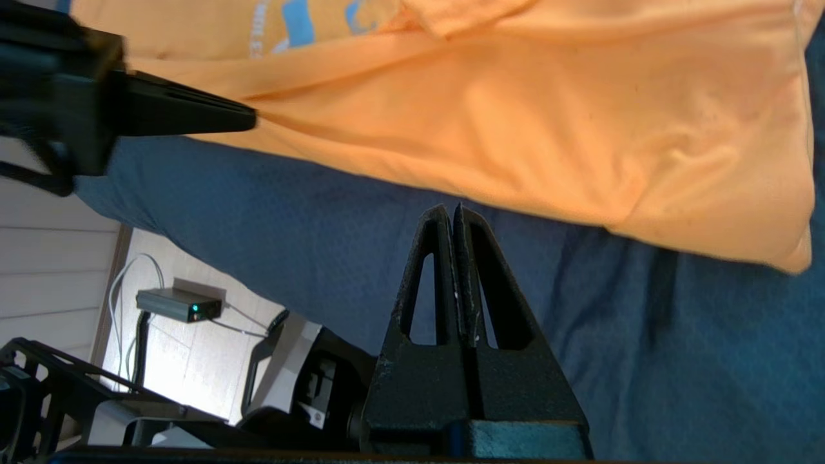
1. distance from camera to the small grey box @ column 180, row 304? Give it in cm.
Close to 108.3 centimeters.
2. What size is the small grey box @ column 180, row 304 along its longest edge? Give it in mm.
I'd say 253 millimeters.
